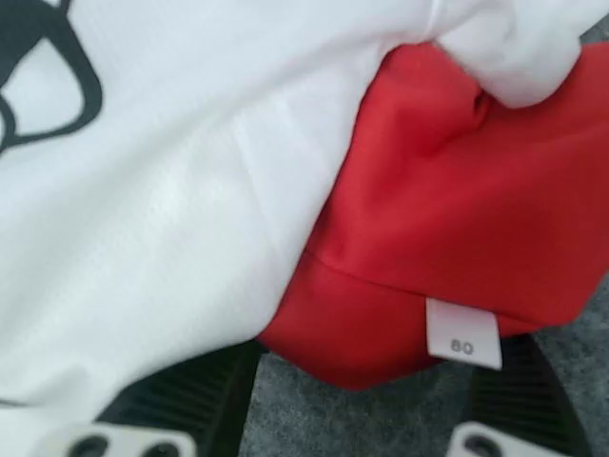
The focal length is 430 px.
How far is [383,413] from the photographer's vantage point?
0.130m

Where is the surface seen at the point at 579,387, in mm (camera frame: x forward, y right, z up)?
(129, 80, -47)

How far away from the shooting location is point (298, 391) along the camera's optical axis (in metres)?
0.132

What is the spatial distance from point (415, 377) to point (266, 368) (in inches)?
1.79

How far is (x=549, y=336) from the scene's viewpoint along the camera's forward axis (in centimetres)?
13.1

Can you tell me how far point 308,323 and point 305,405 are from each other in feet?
0.138

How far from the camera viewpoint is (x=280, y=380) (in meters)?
0.132

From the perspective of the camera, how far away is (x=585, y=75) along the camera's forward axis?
0.332 feet

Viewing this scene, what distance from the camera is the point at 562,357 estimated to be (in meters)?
0.130

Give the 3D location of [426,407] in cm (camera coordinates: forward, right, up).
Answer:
(13.0, 3.4, -5.4)

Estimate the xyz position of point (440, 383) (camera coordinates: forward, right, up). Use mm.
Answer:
(130, 39, -47)

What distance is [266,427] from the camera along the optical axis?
131 mm

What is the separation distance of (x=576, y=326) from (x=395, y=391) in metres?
0.059

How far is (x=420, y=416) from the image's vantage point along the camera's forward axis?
13.0 centimetres

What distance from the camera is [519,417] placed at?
79 millimetres
